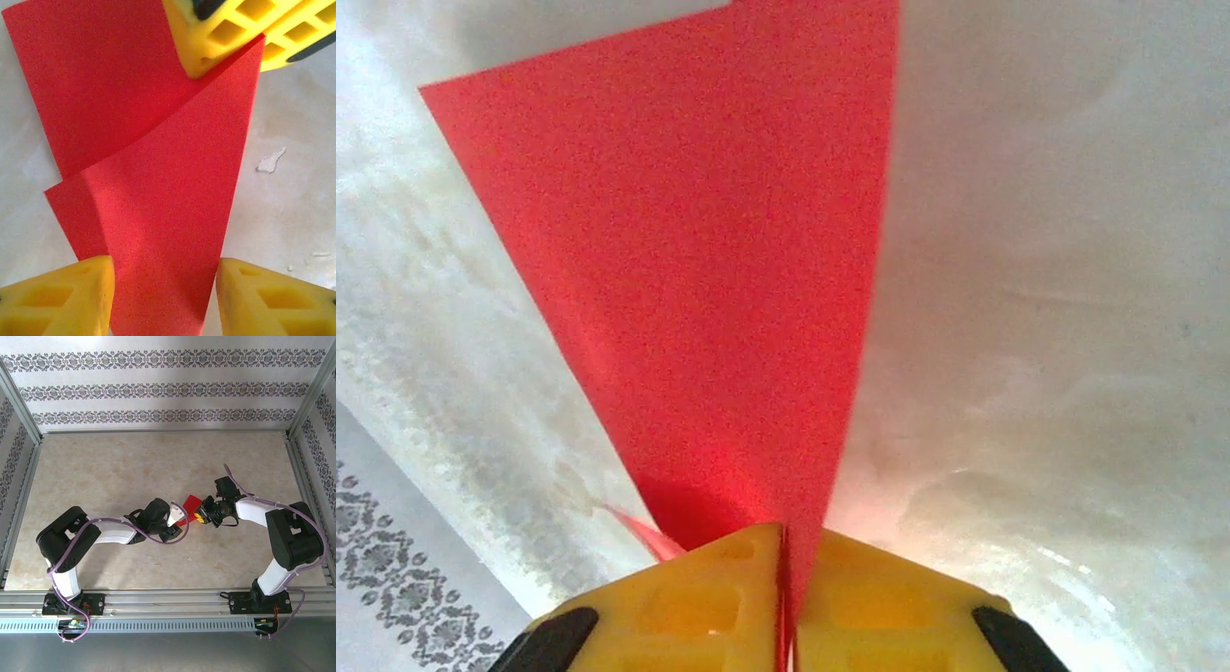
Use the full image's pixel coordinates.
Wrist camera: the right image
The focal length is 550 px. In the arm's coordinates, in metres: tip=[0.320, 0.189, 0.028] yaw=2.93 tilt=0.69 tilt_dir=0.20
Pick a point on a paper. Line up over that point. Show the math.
Paper: pixel (711, 252)
Where the gripper would land: (845, 476)
Error right in the picture ≈ -0.027 m
Error up in the picture ≈ 0.040 m
Picture right, in the arm's axes = (cos(yaw), sin(yaw)) = (cos(2.93), sin(2.93)) = (-0.978, 0.210)
Picture up, in the arm's axes = (-sin(yaw), cos(yaw)) = (-0.210, -0.978)
Move = error right × picture right + error up × picture up = -0.027 × (-0.978, 0.210) + 0.040 × (-0.210, -0.978) = (0.018, -0.045) m
New position = tip + move = (0.320, 0.189) + (0.018, -0.045) = (0.338, 0.144) m
Length of the move = √(0.018² + (-0.045)²) = 0.048 m
Already lined up (within 0.02 m)? 0.048 ≥ 0.02, so no
